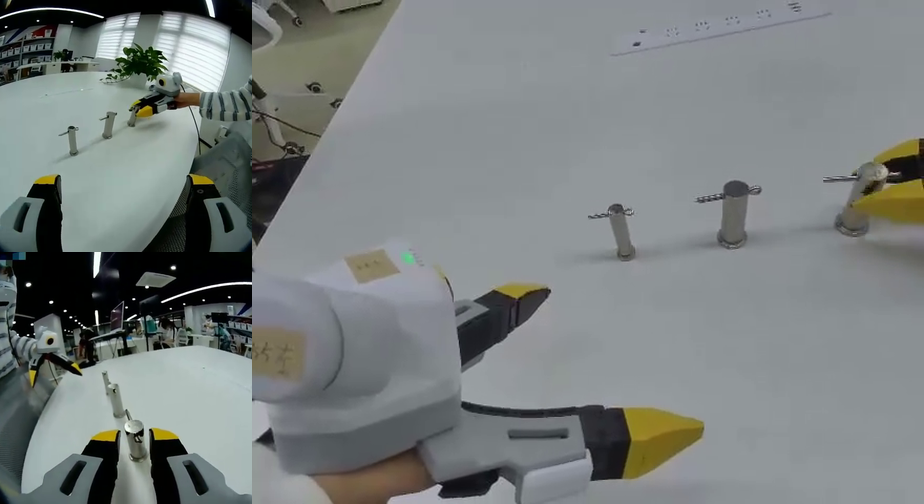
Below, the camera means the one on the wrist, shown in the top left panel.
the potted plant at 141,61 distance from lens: 27 in
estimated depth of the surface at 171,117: 19 in
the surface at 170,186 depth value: 8 in
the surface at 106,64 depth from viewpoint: 127 in
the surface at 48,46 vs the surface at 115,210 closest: The surface at 115,210
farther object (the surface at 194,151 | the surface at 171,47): The surface at 171,47
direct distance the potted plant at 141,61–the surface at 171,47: 77 in
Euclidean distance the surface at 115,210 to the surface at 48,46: 209 in
